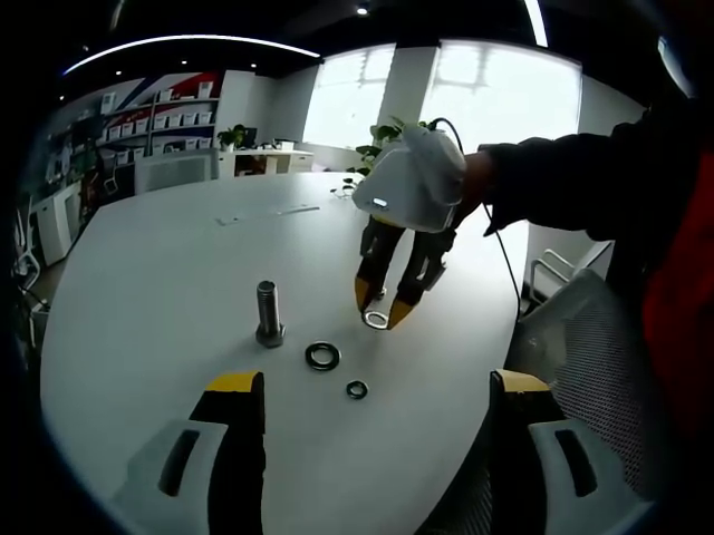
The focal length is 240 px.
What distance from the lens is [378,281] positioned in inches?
10.26

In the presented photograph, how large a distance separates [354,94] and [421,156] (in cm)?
384.5

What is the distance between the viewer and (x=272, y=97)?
378.3 cm

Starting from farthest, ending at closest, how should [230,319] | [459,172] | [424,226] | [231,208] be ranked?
[231,208], [230,319], [424,226], [459,172]

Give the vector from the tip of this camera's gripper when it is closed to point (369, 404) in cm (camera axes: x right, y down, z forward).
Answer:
(-0.2, 5.7, 7.2)

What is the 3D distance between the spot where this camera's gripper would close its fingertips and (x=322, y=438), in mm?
87

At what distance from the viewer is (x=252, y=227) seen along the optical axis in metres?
0.460

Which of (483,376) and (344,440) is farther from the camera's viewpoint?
(483,376)

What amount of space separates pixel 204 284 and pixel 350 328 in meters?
0.211

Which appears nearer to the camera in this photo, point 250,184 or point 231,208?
point 231,208

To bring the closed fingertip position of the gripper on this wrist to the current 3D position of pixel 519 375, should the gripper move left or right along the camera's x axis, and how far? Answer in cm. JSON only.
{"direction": "right", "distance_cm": 7.0}

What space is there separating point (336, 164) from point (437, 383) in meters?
3.726

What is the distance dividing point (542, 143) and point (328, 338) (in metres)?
0.338

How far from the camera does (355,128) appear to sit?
306.2cm

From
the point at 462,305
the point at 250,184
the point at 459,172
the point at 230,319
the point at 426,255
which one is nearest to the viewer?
the point at 459,172

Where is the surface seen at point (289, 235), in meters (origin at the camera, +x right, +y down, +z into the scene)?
(-0.161, -0.078, 0.458)

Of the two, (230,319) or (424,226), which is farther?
(230,319)

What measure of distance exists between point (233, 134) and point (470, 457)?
3.383 metres

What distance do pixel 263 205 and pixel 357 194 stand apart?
540mm

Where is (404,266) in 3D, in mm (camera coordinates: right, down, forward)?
(66, -13, 435)

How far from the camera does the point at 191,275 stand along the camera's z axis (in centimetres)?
27.7

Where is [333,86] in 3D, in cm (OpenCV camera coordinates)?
(-59.7, -314.6, 301.5)

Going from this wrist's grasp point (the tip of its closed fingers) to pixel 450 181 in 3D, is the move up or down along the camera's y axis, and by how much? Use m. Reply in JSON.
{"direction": "up", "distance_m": 0.117}

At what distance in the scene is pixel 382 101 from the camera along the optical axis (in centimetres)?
257.3

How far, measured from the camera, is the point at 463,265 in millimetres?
507

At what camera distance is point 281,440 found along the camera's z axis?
0.455ft

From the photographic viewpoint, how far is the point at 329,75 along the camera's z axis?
2972 mm
